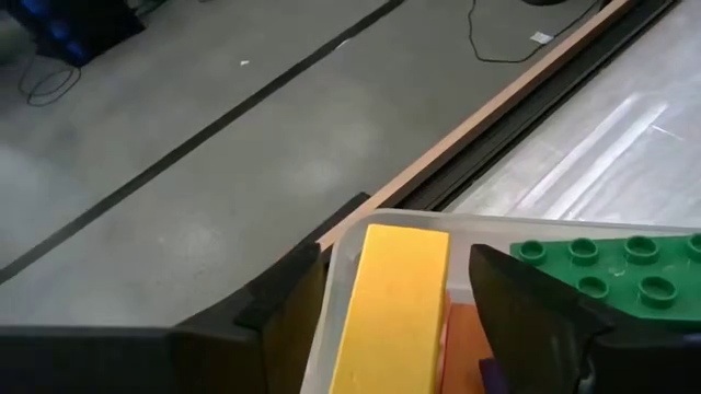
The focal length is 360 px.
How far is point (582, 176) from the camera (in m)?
0.204
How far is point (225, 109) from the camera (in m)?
1.609
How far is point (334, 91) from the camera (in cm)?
152.5
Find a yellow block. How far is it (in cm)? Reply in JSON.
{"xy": [390, 340], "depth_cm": 10.6}
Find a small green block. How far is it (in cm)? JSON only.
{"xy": [636, 271], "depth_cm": 11.1}
